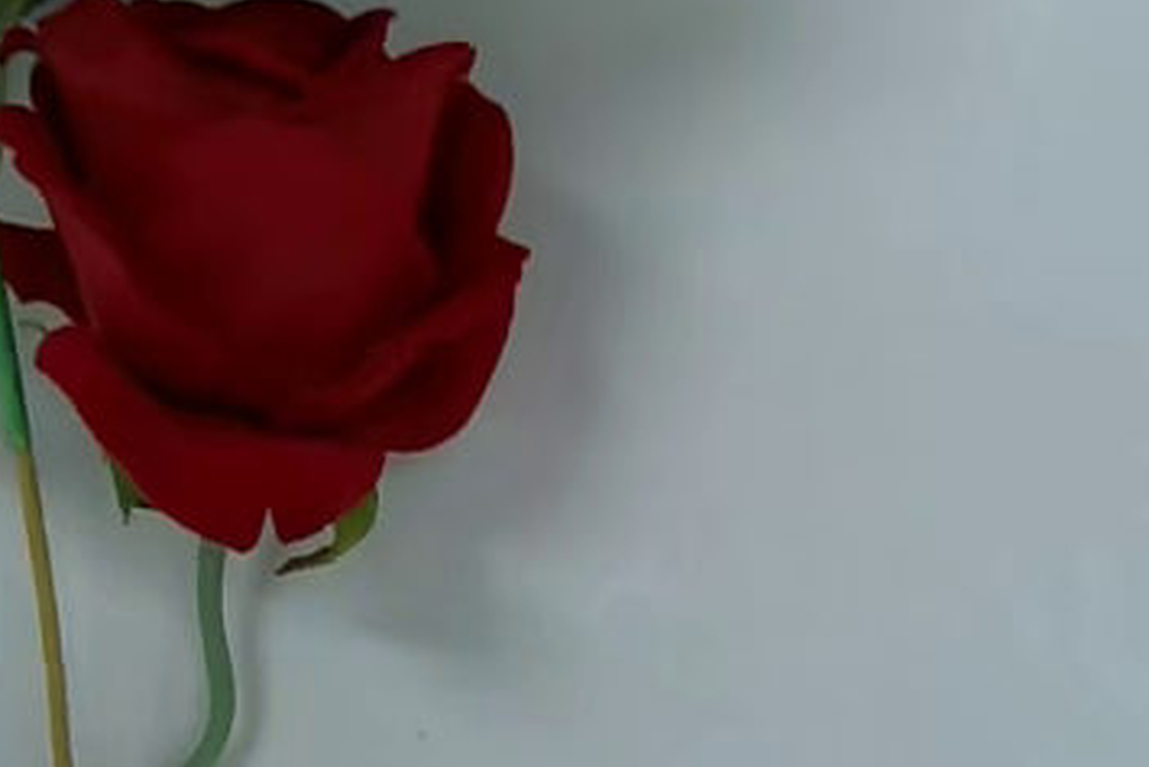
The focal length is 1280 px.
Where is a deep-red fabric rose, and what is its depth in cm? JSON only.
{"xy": [250, 263], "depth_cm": 17.4}
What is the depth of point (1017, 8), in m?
0.198
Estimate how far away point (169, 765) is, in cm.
23.5
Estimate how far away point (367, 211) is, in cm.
17.5
